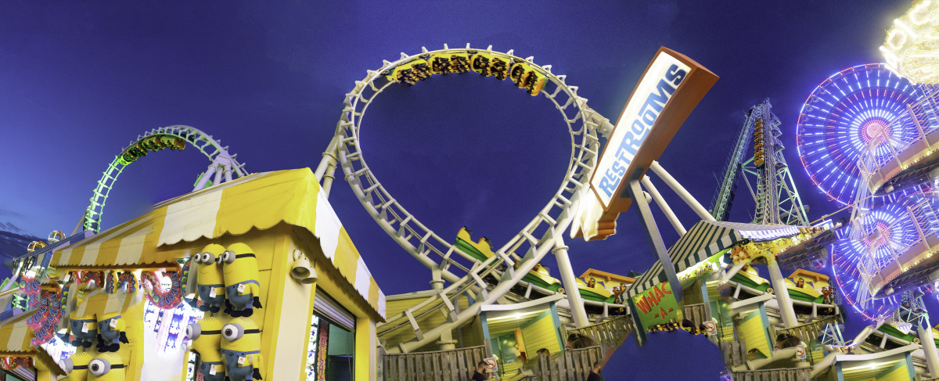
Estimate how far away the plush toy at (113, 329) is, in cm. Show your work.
Endpoints: (113, 313), (113, 351)
Real span ~ 35.4 cm
Span in pixels = 351 - 313 = 38 px
Focal length ~ 490 px
Depth = focal length * real span / span in pixels = 490 * 35.4 / 38 = 456.5 cm
